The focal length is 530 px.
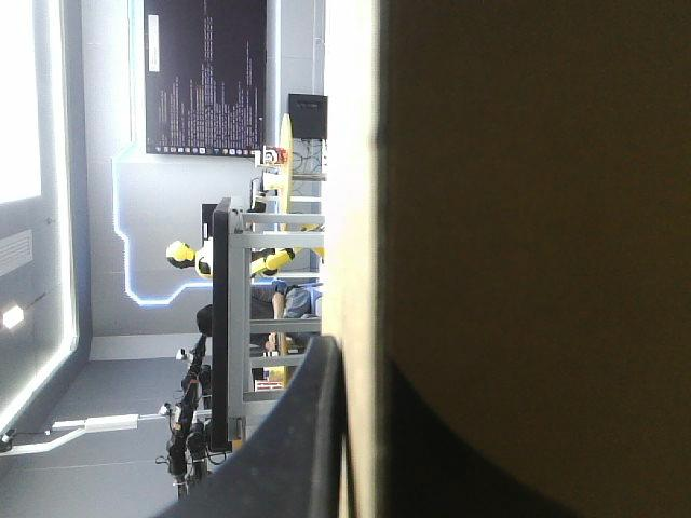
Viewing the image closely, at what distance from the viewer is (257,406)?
167.7 cm

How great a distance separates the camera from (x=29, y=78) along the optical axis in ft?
14.287

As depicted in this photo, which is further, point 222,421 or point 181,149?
point 181,149

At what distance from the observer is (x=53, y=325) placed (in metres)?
4.560

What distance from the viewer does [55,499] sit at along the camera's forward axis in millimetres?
3250

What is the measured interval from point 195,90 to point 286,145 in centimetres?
232.4

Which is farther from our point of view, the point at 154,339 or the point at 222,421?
the point at 154,339

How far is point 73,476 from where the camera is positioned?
3.447 meters

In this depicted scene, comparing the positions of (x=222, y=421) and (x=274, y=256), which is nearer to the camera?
(x=222, y=421)

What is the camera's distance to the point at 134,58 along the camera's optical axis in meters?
5.022

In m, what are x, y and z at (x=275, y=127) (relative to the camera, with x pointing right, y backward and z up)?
(-0.654, -5.329, 1.047)

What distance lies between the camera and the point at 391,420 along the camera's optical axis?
8.0 cm

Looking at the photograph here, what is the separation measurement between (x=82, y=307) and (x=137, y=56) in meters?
2.380

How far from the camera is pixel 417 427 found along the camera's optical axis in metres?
0.078

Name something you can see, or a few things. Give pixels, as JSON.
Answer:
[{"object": "wall", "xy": [518, 215]}]

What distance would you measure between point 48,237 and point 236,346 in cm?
359.9

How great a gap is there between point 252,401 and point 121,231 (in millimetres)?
3936

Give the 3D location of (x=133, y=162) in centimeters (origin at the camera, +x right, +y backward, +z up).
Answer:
(-197.0, -508.7, 66.6)
